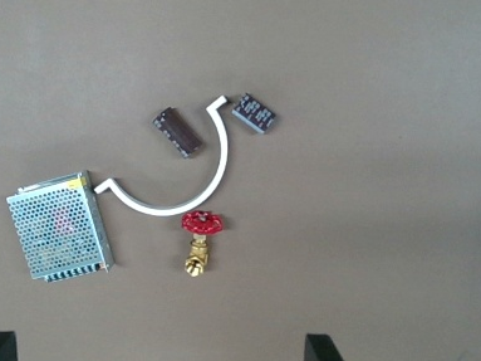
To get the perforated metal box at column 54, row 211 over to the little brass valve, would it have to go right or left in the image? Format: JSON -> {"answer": "right"}
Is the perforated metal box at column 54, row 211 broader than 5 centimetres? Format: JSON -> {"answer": true}
